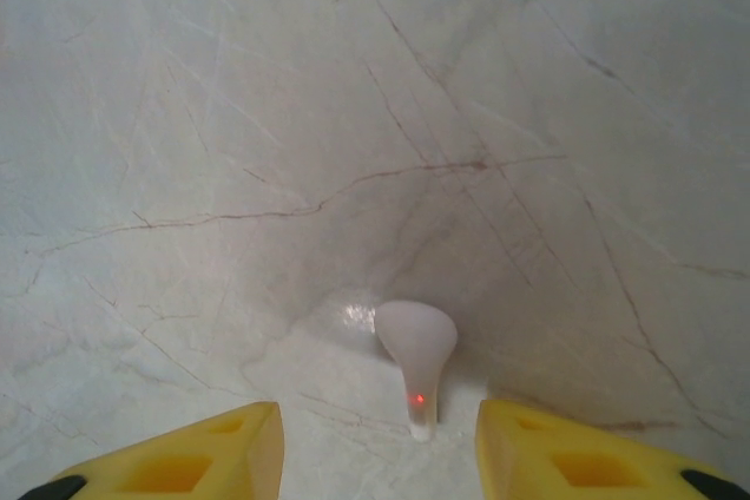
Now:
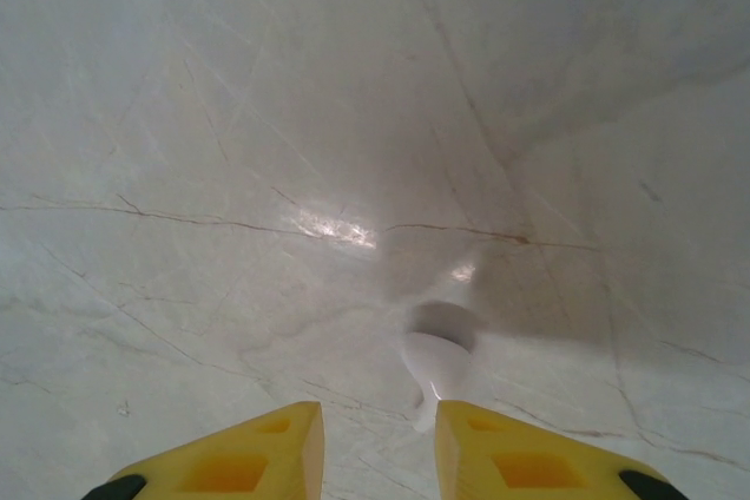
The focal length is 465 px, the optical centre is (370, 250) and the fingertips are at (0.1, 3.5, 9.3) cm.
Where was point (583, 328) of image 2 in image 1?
[577, 266]
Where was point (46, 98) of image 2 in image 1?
[82, 134]
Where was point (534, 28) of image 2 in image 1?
out of view
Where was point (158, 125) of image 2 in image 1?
[155, 133]
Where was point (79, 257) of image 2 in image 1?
[110, 285]
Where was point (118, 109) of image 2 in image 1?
[127, 127]
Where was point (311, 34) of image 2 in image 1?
[255, 9]
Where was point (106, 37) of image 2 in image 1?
[116, 65]
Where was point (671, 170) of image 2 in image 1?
[615, 33]
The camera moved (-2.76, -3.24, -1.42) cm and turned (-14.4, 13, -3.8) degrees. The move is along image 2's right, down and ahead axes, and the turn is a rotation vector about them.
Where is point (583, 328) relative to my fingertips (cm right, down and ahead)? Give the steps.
Match in image 1: (577, 266)
Lens distortion: small
Without the rotation = (577, 266) rotated by (14.4, -13, 3.8) degrees = (465, 160)
Disparity in y = 160 - 328 = -168 px
Pixels from centre = 160 - 250 = -90 px
Depth = (focal length * move down - pixels from centre * move ahead) / disparity = (465 * (-3.24) - (-90) * (-1.42)) / (-168) = (-1506.6 - 127.8) / (-168) = -1634.4 / (-168) = 9.7 cm
Right of the camera = (x - centre x) * depth / focal length = (583 - 370) * 9.7 / 465 = 4.4 cm
Down from the camera = (y - centre y) * depth / focal length = (328 - 250) * 9.7 / 465 = 1.6 cm
Offset = (right, down, depth) - fingertips = (4.4, 1.6, 9.7) - (0.1, 3.5, 9.3) = (4.3, -1.9, 0.4) cm
Is that point where the fingertips would close? maybe
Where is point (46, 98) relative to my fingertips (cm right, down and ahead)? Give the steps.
Match in image 1: (82, 134)
Lens distortion: small
Without the rotation = (82, 134) rotated by (14.4, -13, 3.8) degrees = (-128, -75)
Disparity in x = -128 - 46 = -174 px
Pixels from centre = -128 - 370 = -498 px
Depth = (focal length * move right - pixels from centre * move ahead) / disparity = (465 * (-2.76) - (-498) * (-1.42)) / (-174) = (-1283.4 - 707.16) / (-174) = -1990.56 / (-174) = 11.4 cm
Right of the camera ≈ -8.1 cm
Down from the camera ≈ -3.8 cm
Offset = (right, down, depth) - fingertips = (-8.1, -3.8, 11.4) - (0.1, 3.5, 9.3) = (-8.2, -7.3, 2.1) cm
Is that point where the fingertips would close? no
